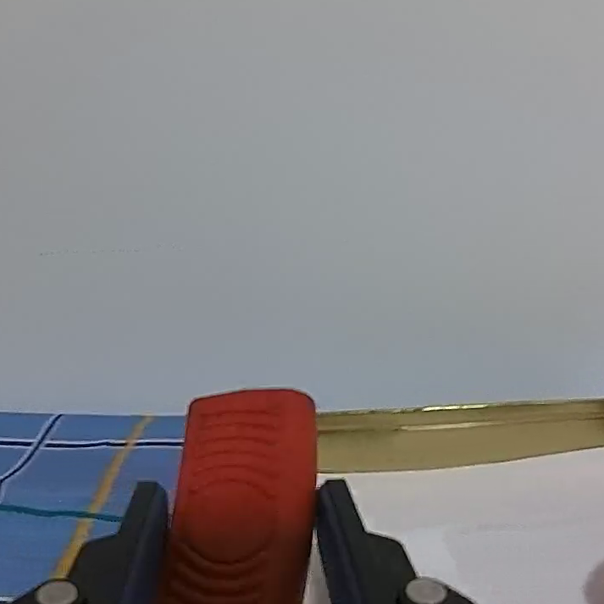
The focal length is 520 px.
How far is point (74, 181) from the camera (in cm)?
32.9
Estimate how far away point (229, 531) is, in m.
0.11
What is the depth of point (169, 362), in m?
0.38
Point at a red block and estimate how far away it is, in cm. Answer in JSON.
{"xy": [235, 562], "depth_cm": 10.7}
